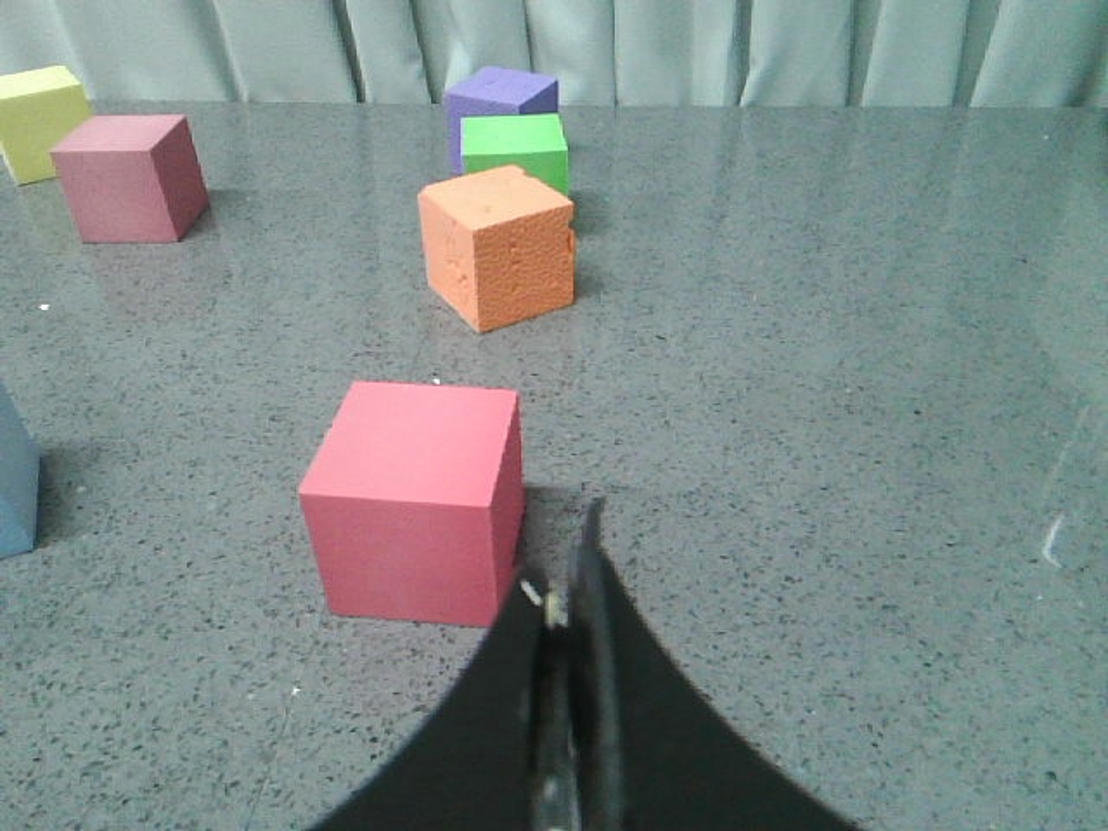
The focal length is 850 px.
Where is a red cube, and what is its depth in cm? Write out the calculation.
Position in the image: (412, 480)
Edge pixels: (402, 617), (420, 384)
Span in pixels = √((420 - 402)² + (617 - 384)²) = 234 px
True span ≈ 8.2 cm
Depth = focal length · true span / span in pixels = 850 · 8.2 / 234 = 29.8 cm
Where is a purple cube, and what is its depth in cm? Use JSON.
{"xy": [497, 90], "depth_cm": 57.9}
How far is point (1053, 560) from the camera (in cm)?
31.7
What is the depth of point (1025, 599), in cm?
30.3
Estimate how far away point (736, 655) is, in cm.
28.7
